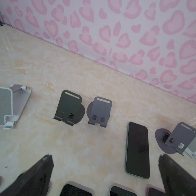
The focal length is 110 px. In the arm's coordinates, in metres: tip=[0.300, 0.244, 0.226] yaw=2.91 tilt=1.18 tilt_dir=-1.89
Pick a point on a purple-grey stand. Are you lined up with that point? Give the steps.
Purple-grey stand: at (181, 135)
Where the gripper would land, going straight down: (83, 184)
Offset right in the image ≈ 0.269 m
Offset up in the image ≈ 0.108 m
Image right, in the arm's axes = (cos(yaw), sin(yaw)) = (cos(2.91), sin(2.91)) = (-0.973, 0.230)
Image up, in the arm's axes = (-sin(yaw), cos(yaw)) = (-0.230, -0.973)
Move = offset right × image right + offset up × image up = 0.269 × (-0.973, 0.230) + 0.108 × (-0.230, -0.973) = (-0.287, -0.043) m
Target = tip + move = (0.300, 0.244) + (-0.287, -0.043) = (0.013, 0.201) m
Length of the move = √((-0.287)² + (-0.043)²) = 0.290 m
Lined up (within 0.02 m)? 0.290 ≥ 0.02, so no
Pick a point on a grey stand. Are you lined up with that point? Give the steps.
Grey stand: at (99, 110)
Where the gripper would land, going straight down: (83, 184)
Offset right in the image ≈ 0.025 m
Offset up in the image ≈ 0.169 m
Image right, in the arm's axes = (cos(yaw), sin(yaw)) = (cos(2.91), sin(2.91)) = (-0.973, 0.230)
Image up, in the arm's axes = (-sin(yaw), cos(yaw)) = (-0.230, -0.973)
Move = offset right × image right + offset up × image up = 0.025 × (-0.973, 0.230) + 0.169 × (-0.230, -0.973) = (-0.063, -0.159) m
Target = tip + move = (0.300, 0.244) + (-0.063, -0.159) = (0.237, 0.085) m
Length of the move = √((-0.063)² + (-0.159)²) = 0.171 m
Lined up (within 0.02 m)? 0.171 ≥ 0.02, so no
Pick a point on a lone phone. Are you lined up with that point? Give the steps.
Lone phone: at (137, 149)
Where the gripper would land, going straight down: (83, 184)
Offset right in the image ≈ 0.154 m
Offset up in the image ≈ 0.084 m
Image right, in the arm's axes = (cos(yaw), sin(yaw)) = (cos(2.91), sin(2.91)) = (-0.973, 0.230)
Image up, in the arm's axes = (-sin(yaw), cos(yaw)) = (-0.230, -0.973)
Move = offset right × image right + offset up × image up = 0.154 × (-0.973, 0.230) + 0.084 × (-0.230, -0.973) = (-0.169, -0.046) m
Target = tip + move = (0.300, 0.244) + (-0.169, -0.046) = (0.131, 0.198) m
Length of the move = √((-0.169)² + (-0.046)²) = 0.175 m
Lined up (within 0.02 m)? 0.175 ≥ 0.02, so no
